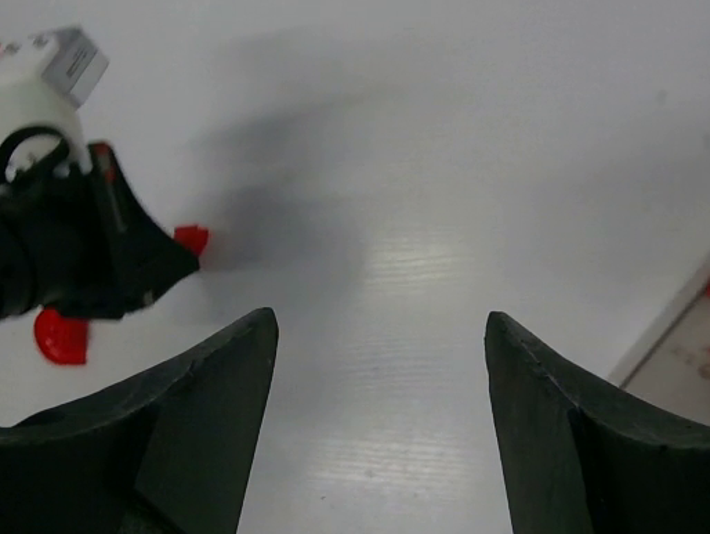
1. which one is more distant the spot at pixel (699, 399) or the spot at pixel (250, 127)
Answer in a sentence.
The spot at pixel (250, 127) is further away.
2. which one is more distant the spot at pixel (578, 440) or the spot at pixel (187, 505)
Answer in a sentence.
The spot at pixel (187, 505) is further away.
3. which one is more distant the spot at pixel (538, 246) or the spot at pixel (189, 291)
Answer in a sentence.
The spot at pixel (189, 291) is further away.
